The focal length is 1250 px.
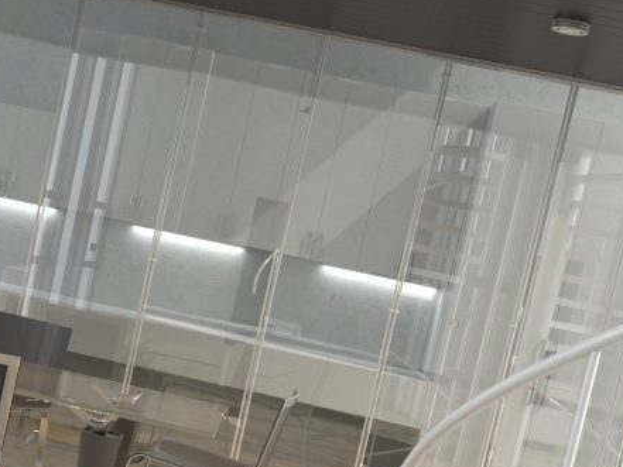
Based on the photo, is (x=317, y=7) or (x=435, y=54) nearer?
(x=317, y=7)

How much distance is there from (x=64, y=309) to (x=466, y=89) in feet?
8.06

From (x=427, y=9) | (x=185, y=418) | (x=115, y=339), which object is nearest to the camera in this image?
(x=185, y=418)

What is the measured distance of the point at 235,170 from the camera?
6.83 m

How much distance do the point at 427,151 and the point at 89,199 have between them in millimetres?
1830

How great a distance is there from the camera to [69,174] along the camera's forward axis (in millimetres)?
6842

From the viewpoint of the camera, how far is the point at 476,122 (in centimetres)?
682

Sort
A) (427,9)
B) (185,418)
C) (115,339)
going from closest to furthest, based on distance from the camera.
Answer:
(185,418), (427,9), (115,339)

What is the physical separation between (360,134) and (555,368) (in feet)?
15.1

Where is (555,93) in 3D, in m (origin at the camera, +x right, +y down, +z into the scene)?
(1.26, -0.72, 6.86)

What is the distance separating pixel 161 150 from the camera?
6.80 metres

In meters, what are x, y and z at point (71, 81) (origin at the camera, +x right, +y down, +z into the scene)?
(-1.31, -0.84, 6.86)

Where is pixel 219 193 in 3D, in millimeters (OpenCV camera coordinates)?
(-499, -213, 6822)

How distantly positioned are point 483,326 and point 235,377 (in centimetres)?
136

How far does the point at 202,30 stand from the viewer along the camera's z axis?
6811 mm

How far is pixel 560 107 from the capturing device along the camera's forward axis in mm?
6862

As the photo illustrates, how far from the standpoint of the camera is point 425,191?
680 cm

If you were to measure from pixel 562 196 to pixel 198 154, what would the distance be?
6.36 ft

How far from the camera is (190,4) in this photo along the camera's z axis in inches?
269

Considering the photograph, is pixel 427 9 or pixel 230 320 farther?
pixel 230 320

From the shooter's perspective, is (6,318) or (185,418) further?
(6,318)

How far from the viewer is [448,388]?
6.82m

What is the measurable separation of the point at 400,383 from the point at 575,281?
1059 millimetres
